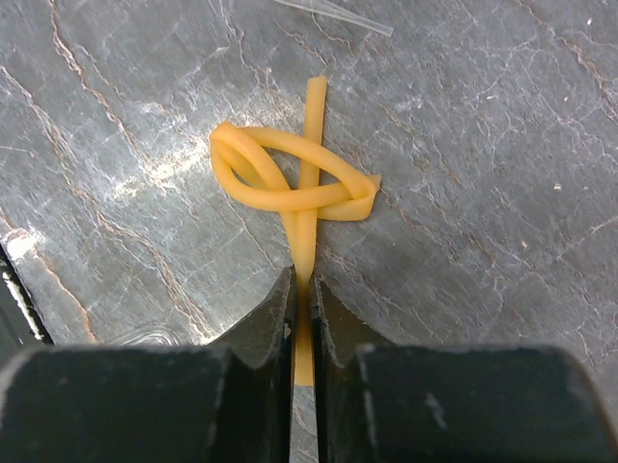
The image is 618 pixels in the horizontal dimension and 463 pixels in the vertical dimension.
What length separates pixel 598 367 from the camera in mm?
155

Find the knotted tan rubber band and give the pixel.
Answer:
(294, 183)

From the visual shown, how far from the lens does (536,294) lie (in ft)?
0.502

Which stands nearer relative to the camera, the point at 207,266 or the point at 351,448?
the point at 351,448

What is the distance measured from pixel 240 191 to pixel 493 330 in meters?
0.116

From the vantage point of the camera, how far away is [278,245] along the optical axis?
15.5 centimetres

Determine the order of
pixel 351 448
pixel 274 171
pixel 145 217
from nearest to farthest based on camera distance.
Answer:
pixel 351 448
pixel 274 171
pixel 145 217

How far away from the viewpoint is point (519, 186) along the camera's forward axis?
149 mm

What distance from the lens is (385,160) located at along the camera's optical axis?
0.492 feet

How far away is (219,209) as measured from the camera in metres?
0.154

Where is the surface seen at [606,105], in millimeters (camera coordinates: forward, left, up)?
(145, -116, 49)

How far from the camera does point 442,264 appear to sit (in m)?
0.153

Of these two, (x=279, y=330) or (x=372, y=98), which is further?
(x=372, y=98)

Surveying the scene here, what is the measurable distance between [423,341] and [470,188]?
6.5 cm

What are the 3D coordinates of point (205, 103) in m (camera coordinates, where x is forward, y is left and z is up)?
(0.150, 0.041, 0.052)

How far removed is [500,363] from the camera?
3.4cm
